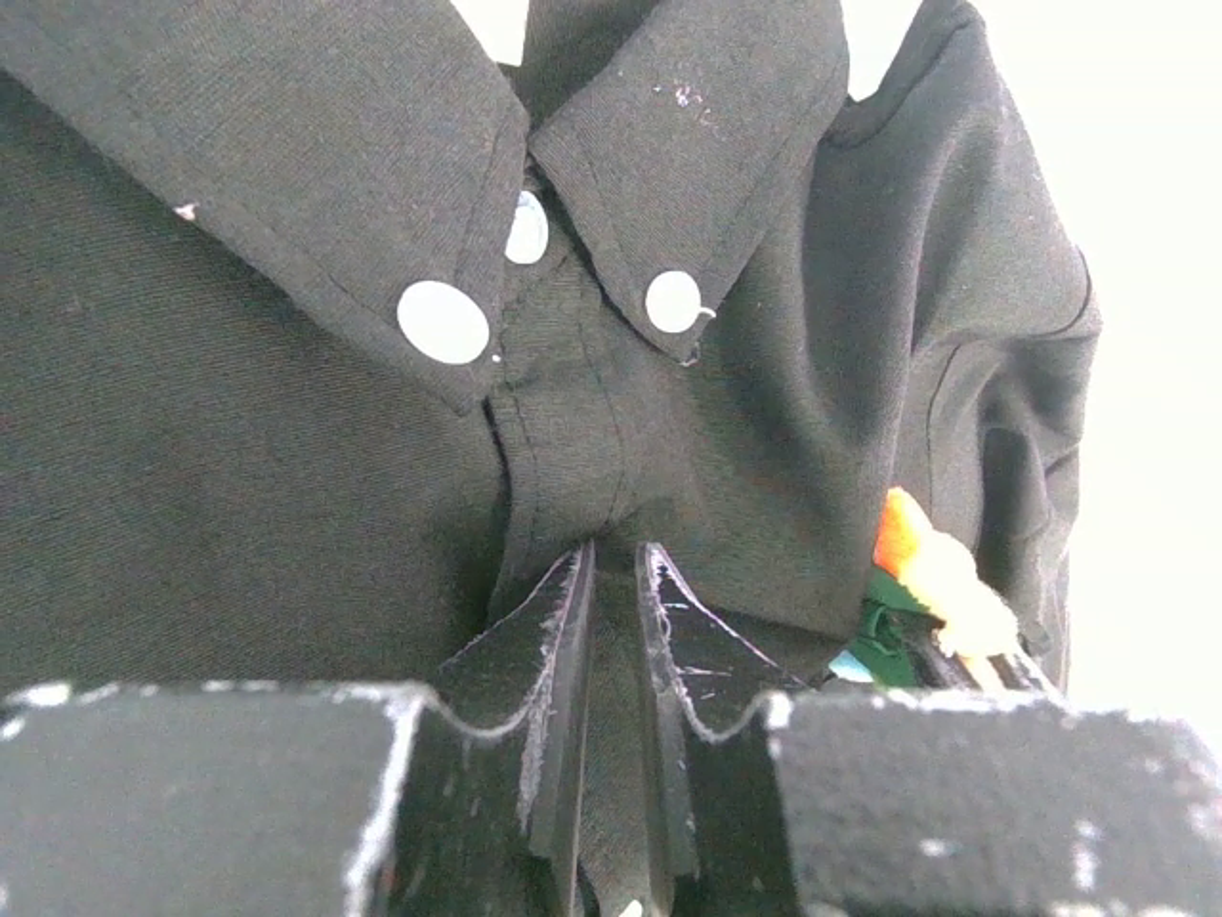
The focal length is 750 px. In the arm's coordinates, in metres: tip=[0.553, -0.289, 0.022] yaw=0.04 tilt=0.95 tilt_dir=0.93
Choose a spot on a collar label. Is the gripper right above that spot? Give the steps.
Collar label: pixel (499, 39)
Spot straight below the gripper: (603, 551)
Gap right in the picture ≈ -0.021 m
Gap up in the picture ≈ 0.090 m
Picture right, in the arm's axes = (cos(yaw), sin(yaw)) = (cos(0.04), sin(0.04)) = (0.999, 0.040)
Picture up, in the arm's axes = (-sin(yaw), cos(yaw)) = (-0.040, 0.999)
Move = gap right × picture right + gap up × picture up = -0.021 × (0.999, 0.040) + 0.090 × (-0.040, 0.999) = (-0.025, 0.089) m
Target = tip + move = (0.553, -0.289) + (-0.025, 0.089) = (0.528, -0.200) m
Length of the move = √((-0.025)² + 0.089²) = 0.092 m
Lined up (within 0.02 m)? 0.092 ≥ 0.02, so no
